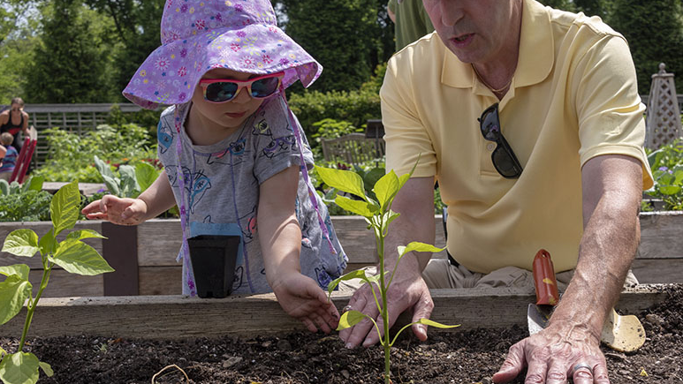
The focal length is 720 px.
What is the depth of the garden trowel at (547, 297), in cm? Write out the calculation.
Opposite edges: (527, 310), (645, 332)
True span ≈ 26.0 cm
Span in the image = √((645 - 527)² + (332 - 310)²) = 120 px
Depth = focal length × true span / span in the image = 720 × 26.0 / 120 = 156.0 cm
